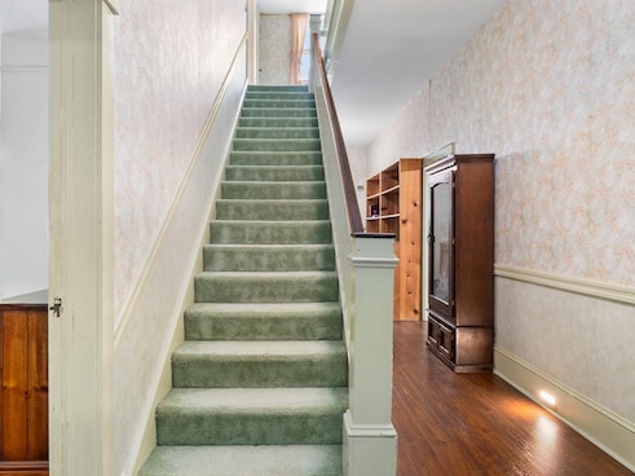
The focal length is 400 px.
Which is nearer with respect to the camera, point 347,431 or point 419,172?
point 347,431

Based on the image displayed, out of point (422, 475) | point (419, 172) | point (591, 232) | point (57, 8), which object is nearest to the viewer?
point (57, 8)

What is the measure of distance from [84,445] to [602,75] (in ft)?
9.98

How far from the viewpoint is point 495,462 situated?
2059 mm

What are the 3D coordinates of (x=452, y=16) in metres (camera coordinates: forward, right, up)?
(3.51, 1.14, 1.89)

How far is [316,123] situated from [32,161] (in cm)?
290

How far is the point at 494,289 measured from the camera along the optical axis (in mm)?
3441

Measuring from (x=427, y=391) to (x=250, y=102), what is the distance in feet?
13.3

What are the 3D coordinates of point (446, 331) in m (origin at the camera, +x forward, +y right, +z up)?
(3.56, 1.12, -0.82)

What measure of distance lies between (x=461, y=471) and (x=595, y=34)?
8.10ft

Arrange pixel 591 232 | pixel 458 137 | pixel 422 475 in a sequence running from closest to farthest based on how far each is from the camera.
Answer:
1. pixel 422 475
2. pixel 591 232
3. pixel 458 137

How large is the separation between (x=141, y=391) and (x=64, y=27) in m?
1.46

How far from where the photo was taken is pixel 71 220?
137cm

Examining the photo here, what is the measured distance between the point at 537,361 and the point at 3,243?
4.23 m

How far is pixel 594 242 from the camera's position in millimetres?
2354

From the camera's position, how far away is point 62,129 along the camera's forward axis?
1.37 metres

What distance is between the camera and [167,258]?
2076 mm

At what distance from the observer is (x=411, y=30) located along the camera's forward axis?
3.75 metres

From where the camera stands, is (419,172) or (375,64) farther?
(419,172)

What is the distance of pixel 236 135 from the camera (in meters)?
4.39

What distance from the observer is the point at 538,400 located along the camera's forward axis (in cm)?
281

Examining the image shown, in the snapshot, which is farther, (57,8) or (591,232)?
(591,232)

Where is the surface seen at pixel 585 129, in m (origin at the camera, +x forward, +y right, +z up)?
(2.44, 1.56, 0.63)
